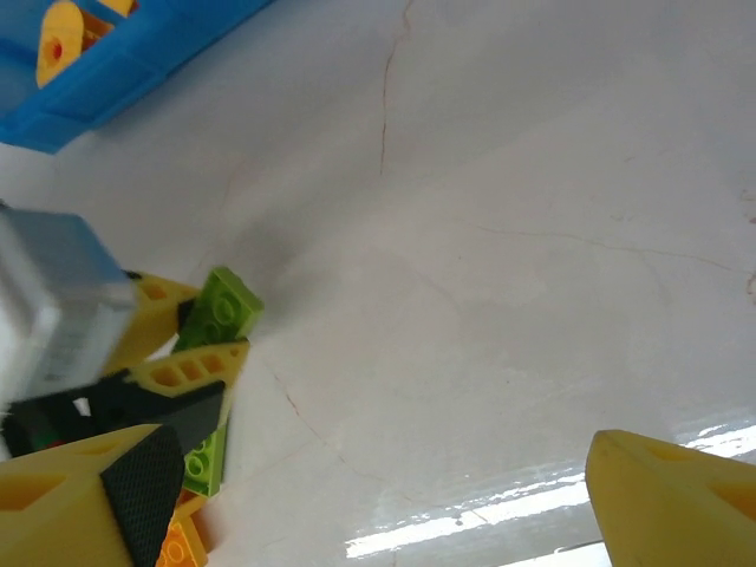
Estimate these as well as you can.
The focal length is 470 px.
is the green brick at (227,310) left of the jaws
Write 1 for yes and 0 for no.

1

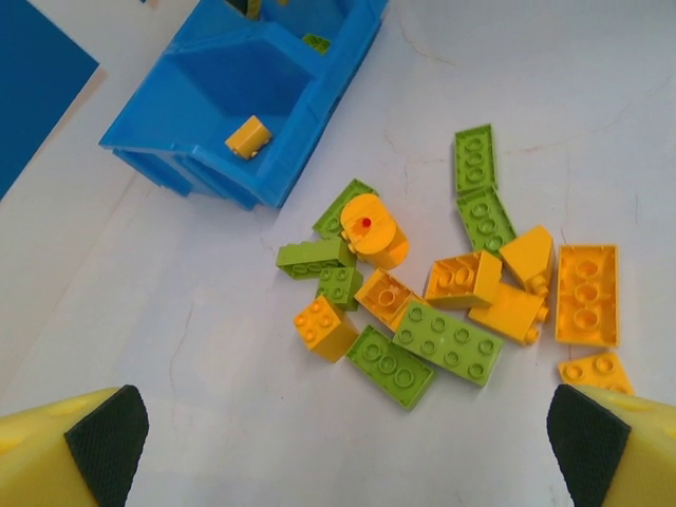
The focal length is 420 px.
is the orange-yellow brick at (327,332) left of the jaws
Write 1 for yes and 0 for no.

1

